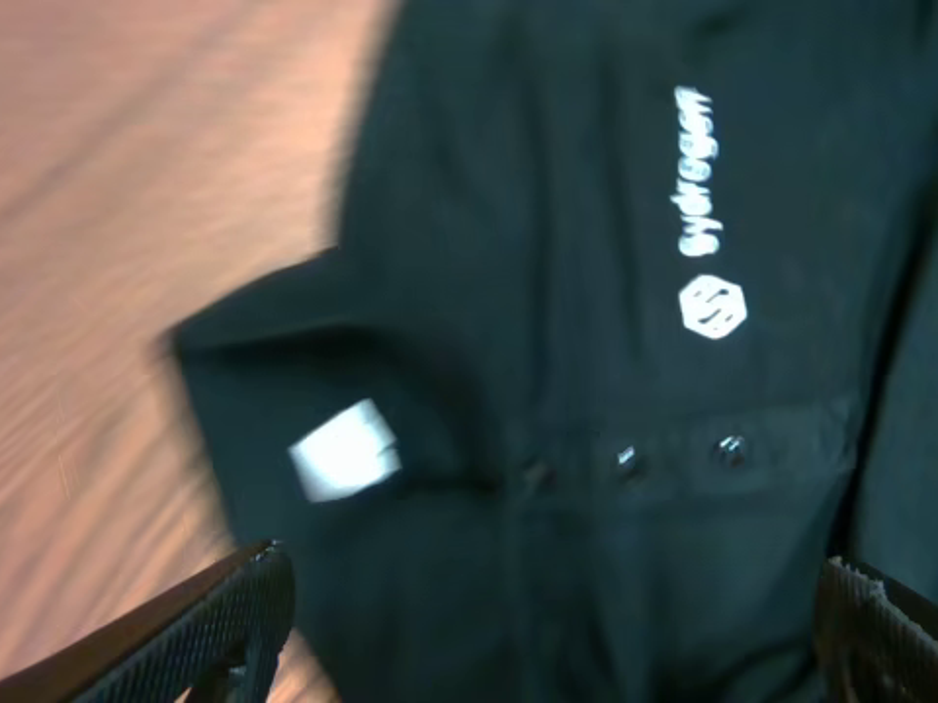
**Question:** Is it the dark fabric at 937,387 or the white tag at 346,457 that's closer to the gripper fingers?
A: the dark fabric
B: the white tag
**Answer:** B

